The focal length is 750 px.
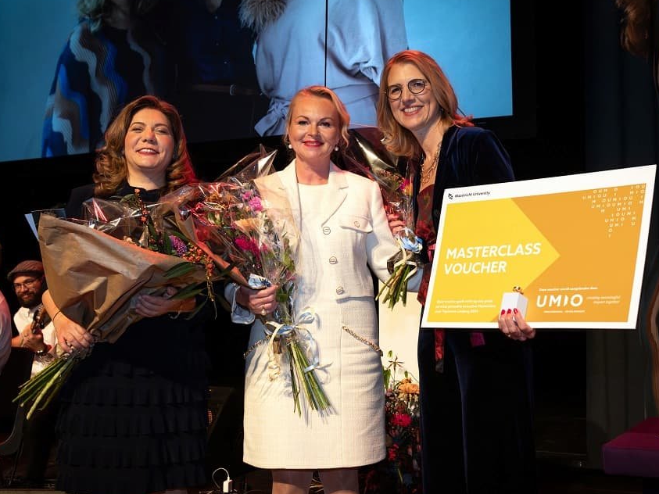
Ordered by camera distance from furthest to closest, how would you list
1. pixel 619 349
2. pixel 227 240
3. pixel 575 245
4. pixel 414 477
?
pixel 619 349, pixel 414 477, pixel 227 240, pixel 575 245

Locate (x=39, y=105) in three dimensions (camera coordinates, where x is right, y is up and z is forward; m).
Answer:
(-2.37, 1.16, 6.09)

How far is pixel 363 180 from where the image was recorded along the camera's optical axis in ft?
8.17

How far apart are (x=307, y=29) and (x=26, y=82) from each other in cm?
265

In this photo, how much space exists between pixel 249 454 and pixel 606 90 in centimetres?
332

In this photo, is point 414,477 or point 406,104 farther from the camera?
point 414,477

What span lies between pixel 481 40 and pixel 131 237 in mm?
2845

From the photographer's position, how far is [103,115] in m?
5.78

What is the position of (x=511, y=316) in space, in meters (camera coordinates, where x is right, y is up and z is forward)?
(0.44, -0.17, 1.84)

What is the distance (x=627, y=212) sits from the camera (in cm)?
179

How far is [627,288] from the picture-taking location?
1.72m

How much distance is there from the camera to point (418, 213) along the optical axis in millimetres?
2357

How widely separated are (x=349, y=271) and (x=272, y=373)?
39cm

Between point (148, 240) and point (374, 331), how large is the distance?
758 millimetres

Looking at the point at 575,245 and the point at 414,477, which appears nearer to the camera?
the point at 575,245

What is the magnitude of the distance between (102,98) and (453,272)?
447 cm

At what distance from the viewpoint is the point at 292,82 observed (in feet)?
16.6

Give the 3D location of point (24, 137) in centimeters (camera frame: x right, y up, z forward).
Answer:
(-253, 91, 617)

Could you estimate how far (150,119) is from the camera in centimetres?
255

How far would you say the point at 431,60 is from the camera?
2373 millimetres

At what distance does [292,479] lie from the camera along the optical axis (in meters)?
2.30

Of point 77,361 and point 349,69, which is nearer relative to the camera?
point 77,361

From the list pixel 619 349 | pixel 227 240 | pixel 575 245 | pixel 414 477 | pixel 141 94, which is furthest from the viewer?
pixel 141 94
